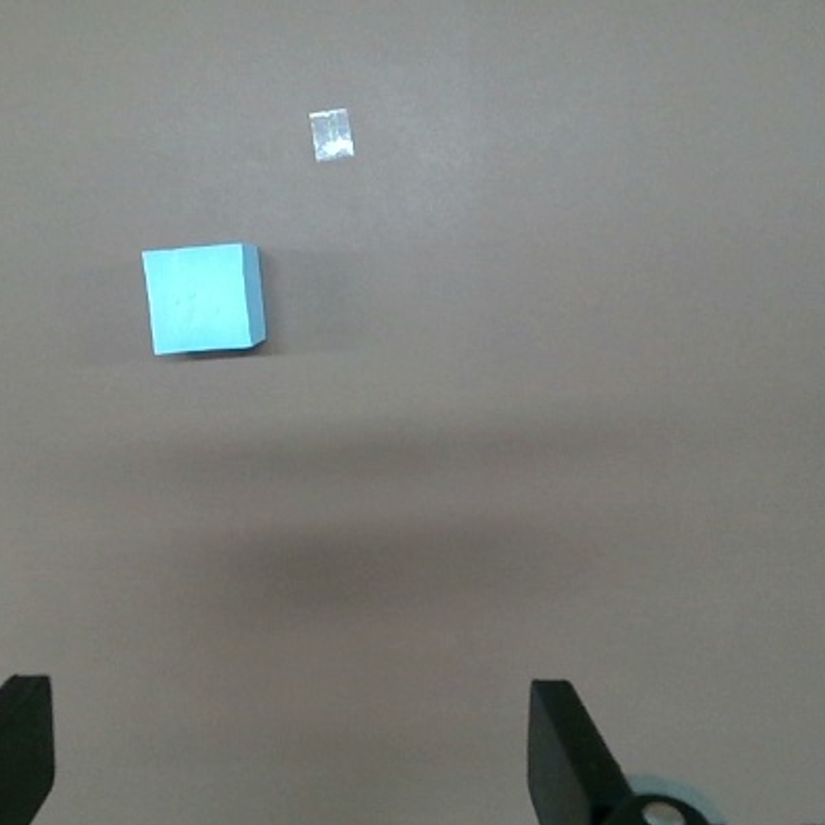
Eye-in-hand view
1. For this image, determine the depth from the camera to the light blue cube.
47.0 cm
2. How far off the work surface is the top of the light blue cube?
5.8 cm
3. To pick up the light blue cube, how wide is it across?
6.8 cm
